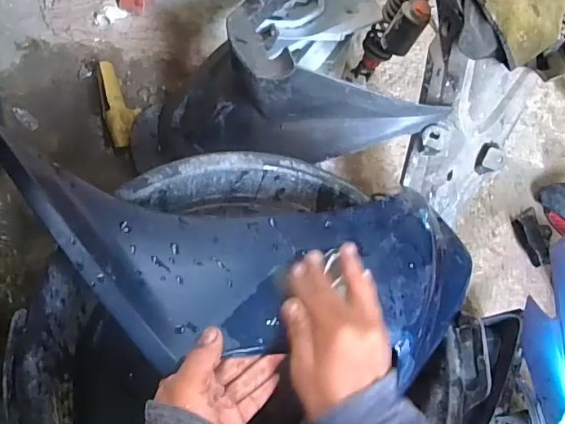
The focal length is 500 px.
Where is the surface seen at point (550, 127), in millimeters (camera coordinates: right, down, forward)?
(712, -217, 1178)

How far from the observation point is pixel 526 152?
3.631ft

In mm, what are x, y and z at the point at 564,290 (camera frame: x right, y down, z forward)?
(482, 130, 750)

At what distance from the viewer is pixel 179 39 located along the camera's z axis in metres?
0.909

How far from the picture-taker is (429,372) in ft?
1.862

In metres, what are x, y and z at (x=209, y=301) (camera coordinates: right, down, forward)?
(-0.057, 0.071, 0.390)

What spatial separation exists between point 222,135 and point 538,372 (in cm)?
61.0

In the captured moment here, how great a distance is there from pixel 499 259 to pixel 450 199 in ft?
0.872

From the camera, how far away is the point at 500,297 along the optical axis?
90.4 centimetres

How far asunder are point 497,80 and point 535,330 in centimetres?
39.8

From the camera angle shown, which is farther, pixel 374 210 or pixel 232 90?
pixel 232 90

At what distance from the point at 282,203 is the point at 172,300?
23.6 centimetres

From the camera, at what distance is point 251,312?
15.64 inches

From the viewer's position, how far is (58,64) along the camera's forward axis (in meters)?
0.831

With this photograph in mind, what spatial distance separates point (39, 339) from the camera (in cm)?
39.3

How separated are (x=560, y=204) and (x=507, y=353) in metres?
0.408

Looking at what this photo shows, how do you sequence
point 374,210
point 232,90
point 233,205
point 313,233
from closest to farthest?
1. point 313,233
2. point 374,210
3. point 233,205
4. point 232,90

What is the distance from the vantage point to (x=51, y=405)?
40.1 cm

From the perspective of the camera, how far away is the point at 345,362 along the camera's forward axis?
13.99 inches

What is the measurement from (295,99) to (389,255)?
0.872 ft

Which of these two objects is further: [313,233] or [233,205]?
[233,205]

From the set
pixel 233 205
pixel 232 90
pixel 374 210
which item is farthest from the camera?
pixel 232 90
